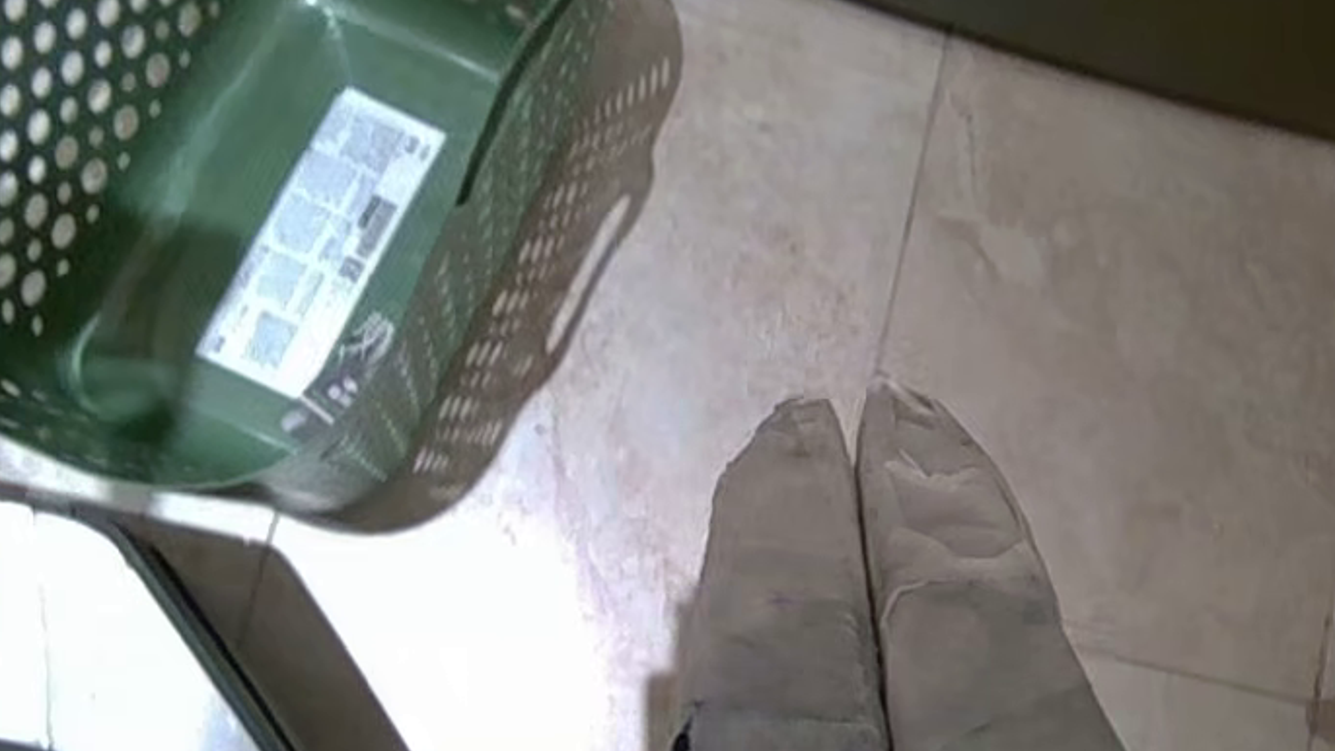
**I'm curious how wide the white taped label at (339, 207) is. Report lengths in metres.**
My estimate is 0.071 meters.

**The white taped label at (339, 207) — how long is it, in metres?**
Estimated 0.192 meters.

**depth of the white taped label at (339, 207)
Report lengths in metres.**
The camera is 0.791 meters from the white taped label at (339, 207).

